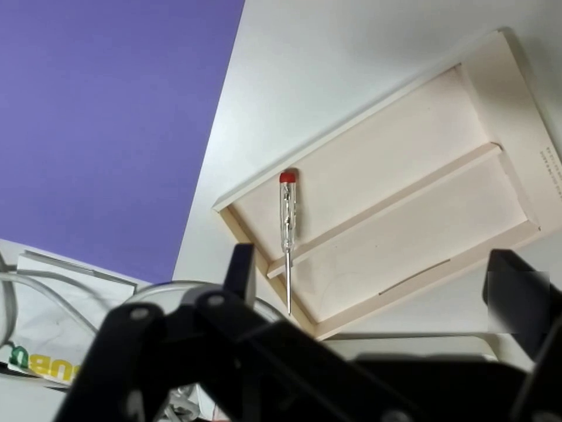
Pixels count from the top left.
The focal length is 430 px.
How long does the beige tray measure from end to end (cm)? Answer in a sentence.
It's 28.7 centimetres long.
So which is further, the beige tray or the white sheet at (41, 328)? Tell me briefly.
The white sheet, by depth.
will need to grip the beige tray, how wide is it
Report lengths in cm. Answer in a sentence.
I'd say 18.7 centimetres.
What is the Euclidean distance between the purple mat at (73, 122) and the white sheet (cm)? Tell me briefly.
Straight line: 24.6 centimetres.
